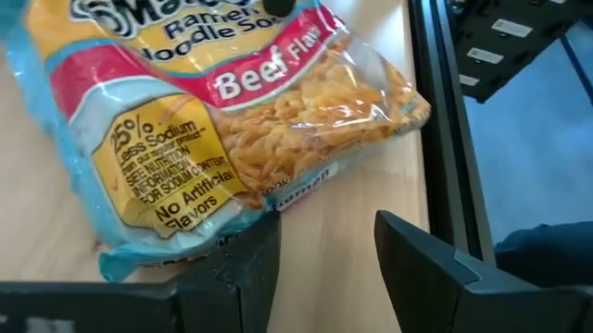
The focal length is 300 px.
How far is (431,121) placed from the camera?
16.1cm

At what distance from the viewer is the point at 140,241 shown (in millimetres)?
91

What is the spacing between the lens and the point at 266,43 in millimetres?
118

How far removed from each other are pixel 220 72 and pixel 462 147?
0.12 m

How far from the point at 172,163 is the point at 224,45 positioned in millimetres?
51

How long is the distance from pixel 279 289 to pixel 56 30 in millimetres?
115

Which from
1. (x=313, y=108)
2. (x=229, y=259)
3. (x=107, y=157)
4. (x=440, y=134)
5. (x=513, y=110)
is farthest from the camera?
(x=513, y=110)

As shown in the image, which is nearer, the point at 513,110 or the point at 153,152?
the point at 153,152

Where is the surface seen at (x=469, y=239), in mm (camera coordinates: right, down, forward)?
(73, 30, 128)

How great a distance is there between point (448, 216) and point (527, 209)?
137.1 centimetres

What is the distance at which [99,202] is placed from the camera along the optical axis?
92mm

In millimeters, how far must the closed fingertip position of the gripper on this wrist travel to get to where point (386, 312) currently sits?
41

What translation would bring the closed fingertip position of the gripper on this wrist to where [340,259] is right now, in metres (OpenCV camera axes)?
(0.006, 0.016, 0.006)

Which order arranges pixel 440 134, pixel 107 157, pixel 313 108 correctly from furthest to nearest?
pixel 440 134 > pixel 313 108 > pixel 107 157

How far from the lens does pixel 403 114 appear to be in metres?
0.12

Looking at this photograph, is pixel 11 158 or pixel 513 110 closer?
pixel 11 158

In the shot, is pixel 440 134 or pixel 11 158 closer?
pixel 11 158

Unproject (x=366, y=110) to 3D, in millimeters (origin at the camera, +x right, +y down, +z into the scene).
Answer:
(26, -23, 117)

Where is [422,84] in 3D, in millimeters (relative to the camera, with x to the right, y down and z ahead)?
(72, -50, 176)

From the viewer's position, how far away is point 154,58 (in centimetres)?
10.7

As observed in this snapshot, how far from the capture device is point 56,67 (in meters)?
0.10

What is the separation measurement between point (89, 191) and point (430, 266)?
10.1 centimetres

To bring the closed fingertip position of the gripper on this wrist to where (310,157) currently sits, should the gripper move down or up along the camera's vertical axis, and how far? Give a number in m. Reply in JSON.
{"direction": "up", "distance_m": 0.023}

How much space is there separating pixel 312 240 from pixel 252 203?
0.03 m

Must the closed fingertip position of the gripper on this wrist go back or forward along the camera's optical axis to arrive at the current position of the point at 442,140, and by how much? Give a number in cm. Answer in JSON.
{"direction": "forward", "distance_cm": 4.2}

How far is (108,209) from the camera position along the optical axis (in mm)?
91

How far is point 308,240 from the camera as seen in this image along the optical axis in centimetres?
11.6
